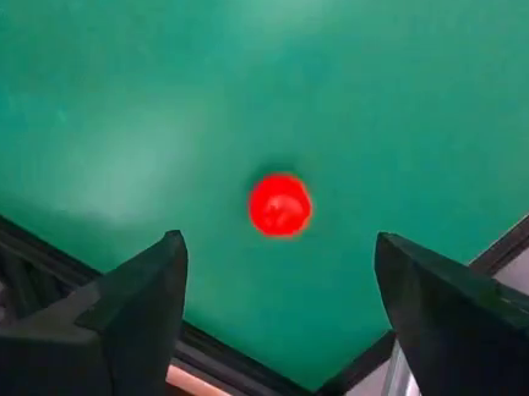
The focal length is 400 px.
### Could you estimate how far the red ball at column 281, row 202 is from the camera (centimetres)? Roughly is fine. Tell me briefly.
The depth is 20 cm.

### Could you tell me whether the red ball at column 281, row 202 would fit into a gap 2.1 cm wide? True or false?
false

